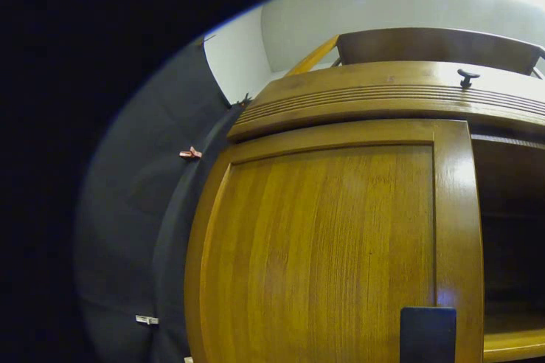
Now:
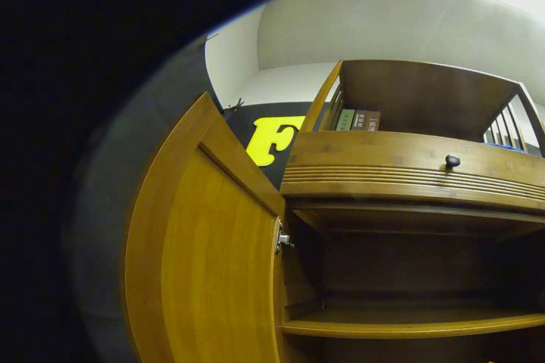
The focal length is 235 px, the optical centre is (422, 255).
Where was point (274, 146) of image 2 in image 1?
hidden
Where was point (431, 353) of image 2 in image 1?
out of view
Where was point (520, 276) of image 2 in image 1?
out of view
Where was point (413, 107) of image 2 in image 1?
hidden
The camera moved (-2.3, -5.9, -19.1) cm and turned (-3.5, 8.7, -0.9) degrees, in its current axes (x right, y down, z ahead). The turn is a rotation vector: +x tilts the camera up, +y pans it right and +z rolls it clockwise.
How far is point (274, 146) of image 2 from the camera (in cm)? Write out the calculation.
Match in image 1: hidden, so can't triangulate
Depth by eye ≈ 70.8 cm
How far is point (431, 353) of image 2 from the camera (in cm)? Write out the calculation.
Match in image 1: out of view, so can't triangulate
Depth by eye ≈ 66.7 cm
